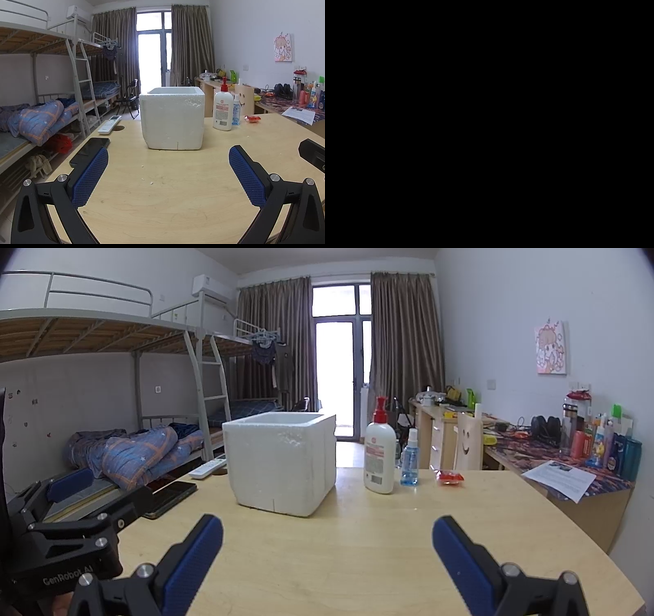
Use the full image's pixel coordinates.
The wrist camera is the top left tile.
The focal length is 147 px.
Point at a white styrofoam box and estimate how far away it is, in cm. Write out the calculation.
Pixel: (171, 118)
Edge pixels: (140, 118), (204, 118)
Apparent size = 204 − 140 = 64 px
Real size ≈ 16.9 cm
Depth = focal length × real size / apparent size = 147 × 16.9 / 64 = 38.8 cm
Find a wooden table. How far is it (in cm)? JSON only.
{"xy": [167, 200], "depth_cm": 22.8}
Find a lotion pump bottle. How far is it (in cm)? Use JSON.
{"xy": [222, 108], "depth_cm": 50.0}
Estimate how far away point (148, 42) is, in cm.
368.2
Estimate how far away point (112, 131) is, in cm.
53.3
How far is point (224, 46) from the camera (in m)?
2.80
